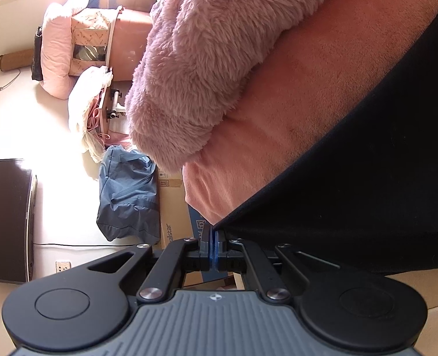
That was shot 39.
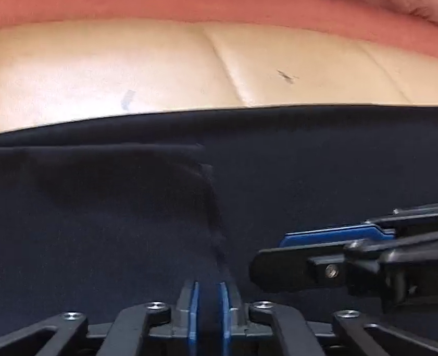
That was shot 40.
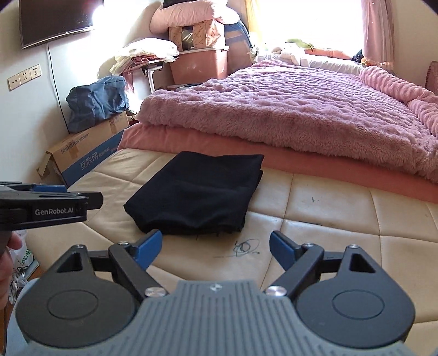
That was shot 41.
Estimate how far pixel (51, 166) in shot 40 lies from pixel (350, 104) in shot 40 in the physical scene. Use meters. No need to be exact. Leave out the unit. 0.24
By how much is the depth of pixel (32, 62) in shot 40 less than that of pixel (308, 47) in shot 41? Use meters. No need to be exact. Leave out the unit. 1.57
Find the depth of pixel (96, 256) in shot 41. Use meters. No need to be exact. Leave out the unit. 0.08
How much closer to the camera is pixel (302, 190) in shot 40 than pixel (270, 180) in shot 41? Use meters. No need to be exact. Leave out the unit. 0.21
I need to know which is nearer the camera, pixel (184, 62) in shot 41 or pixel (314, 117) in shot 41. pixel (314, 117) in shot 41
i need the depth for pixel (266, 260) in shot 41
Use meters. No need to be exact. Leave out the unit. 0.29
